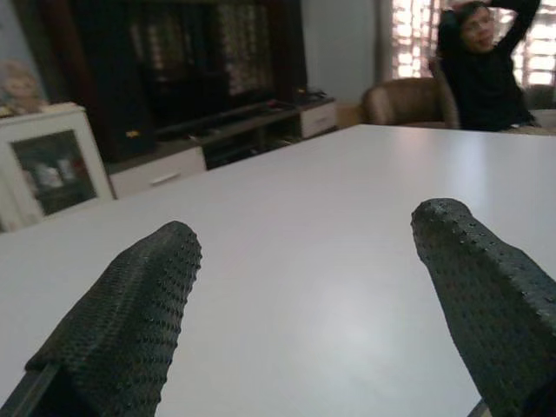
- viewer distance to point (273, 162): 0.844 meters.
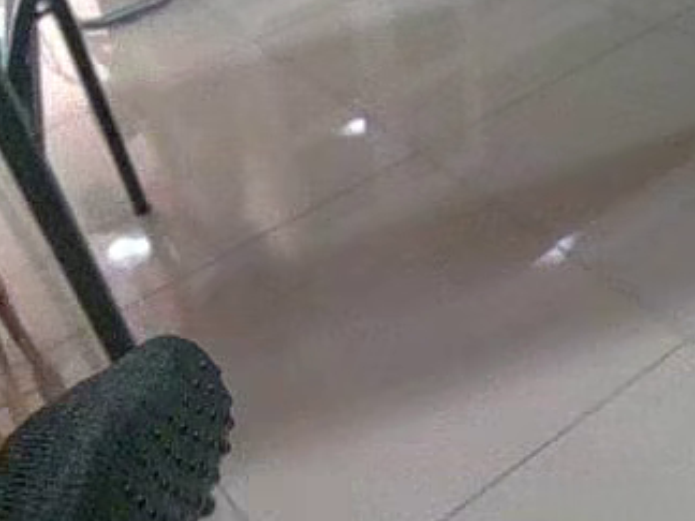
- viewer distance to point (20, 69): 0.734 meters.
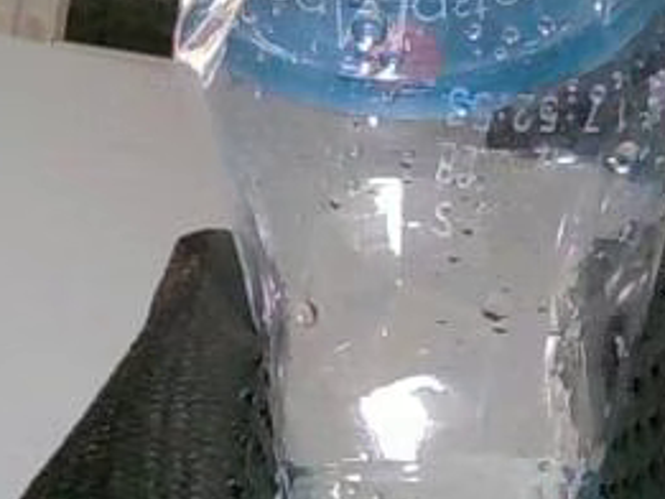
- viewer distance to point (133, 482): 0.065 meters.
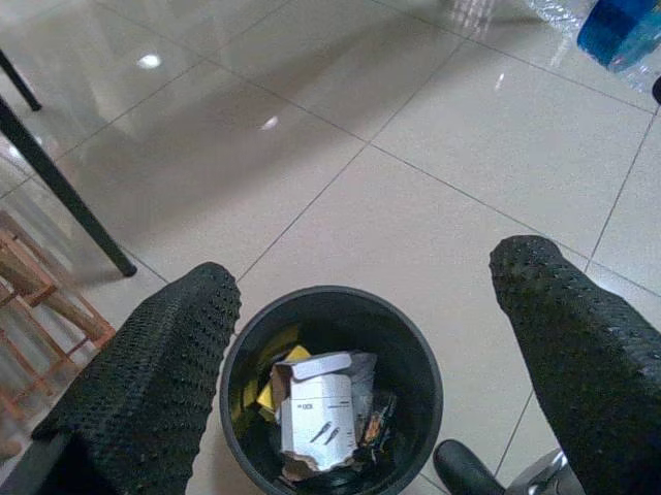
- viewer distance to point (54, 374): 0.671 meters.
